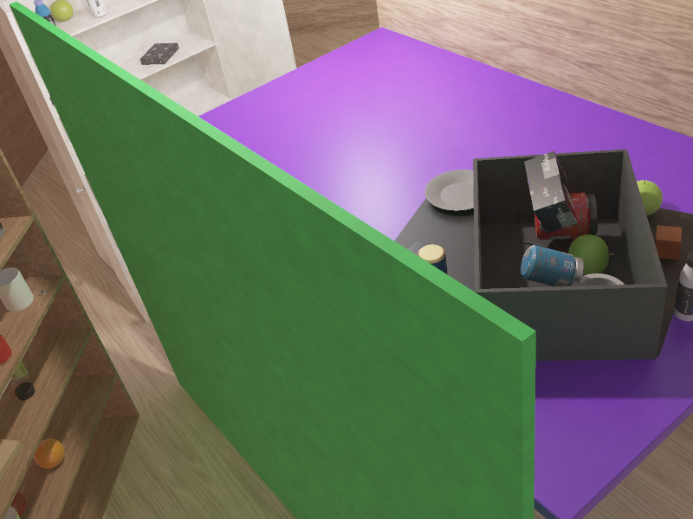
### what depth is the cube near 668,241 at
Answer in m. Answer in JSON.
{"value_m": 1.46}

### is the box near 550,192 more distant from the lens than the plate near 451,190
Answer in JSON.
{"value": false}

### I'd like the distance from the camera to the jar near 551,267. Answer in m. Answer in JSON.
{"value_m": 1.34}

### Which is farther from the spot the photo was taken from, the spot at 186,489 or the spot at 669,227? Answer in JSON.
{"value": "spot at 186,489"}

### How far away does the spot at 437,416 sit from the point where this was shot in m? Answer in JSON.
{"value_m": 1.01}

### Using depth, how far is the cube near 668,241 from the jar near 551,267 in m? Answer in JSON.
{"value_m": 0.28}

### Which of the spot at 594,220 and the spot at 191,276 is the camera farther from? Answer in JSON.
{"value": "spot at 191,276"}

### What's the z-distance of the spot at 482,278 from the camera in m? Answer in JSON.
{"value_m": 1.51}

